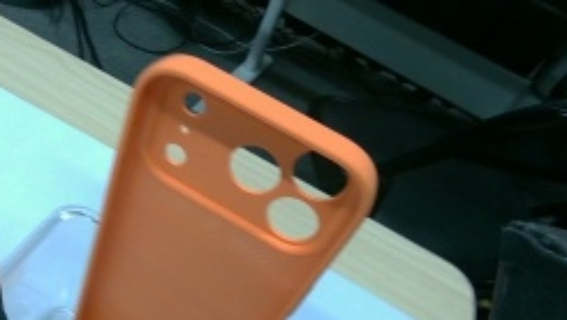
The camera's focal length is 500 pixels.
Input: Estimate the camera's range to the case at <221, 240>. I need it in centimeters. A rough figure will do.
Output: I'd say 17 cm.
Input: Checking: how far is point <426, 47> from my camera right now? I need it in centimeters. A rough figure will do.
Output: I'd say 152 cm.
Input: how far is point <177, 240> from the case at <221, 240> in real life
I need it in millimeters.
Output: Best guess: 17 mm.
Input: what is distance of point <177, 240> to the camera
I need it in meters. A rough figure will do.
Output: The camera is 0.17 m from point <177, 240>.
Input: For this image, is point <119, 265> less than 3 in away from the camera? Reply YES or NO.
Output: NO
